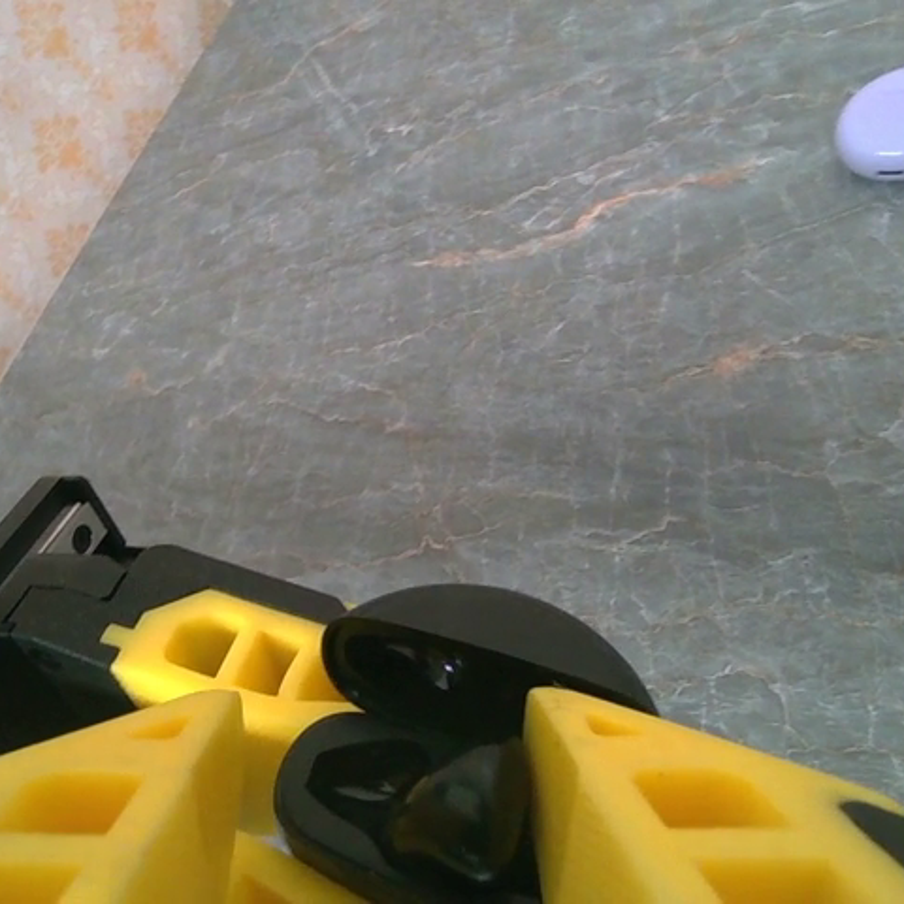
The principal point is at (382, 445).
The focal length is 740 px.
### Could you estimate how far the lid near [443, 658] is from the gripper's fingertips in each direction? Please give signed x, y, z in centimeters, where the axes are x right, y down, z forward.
(0.8, -0.6, 0.7)

